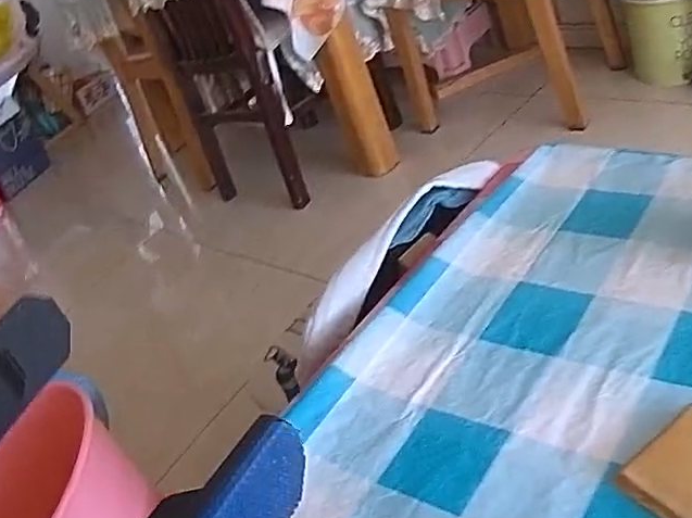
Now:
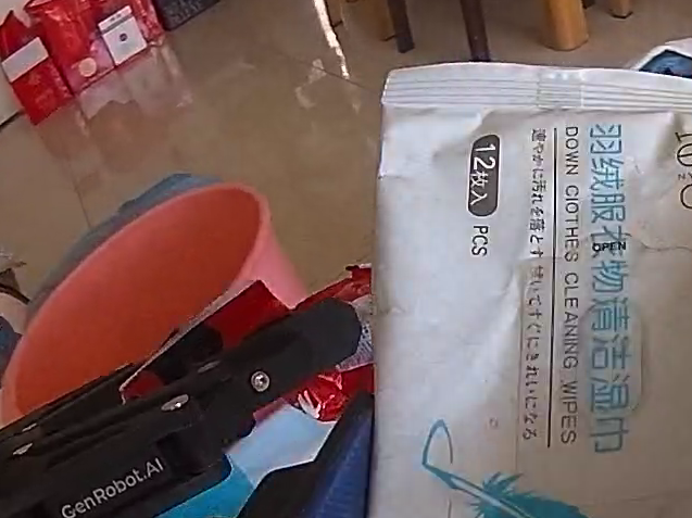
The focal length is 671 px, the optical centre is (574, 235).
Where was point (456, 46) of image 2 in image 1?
[275, 187]
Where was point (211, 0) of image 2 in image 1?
[42, 165]
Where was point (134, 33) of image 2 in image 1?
out of view
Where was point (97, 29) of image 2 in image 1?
out of view
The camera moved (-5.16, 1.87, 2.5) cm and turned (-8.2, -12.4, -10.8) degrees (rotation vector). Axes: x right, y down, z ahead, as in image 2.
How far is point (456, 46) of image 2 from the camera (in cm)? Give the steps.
Same point in image 1: (275, 187)
Lens distortion: too large to triangulate
Depth by eye ≈ 168.2 cm
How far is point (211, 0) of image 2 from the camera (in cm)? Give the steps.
Same point in image 1: (42, 165)
Lens distortion: too large to triangulate
Depth by eye ≈ 271.4 cm
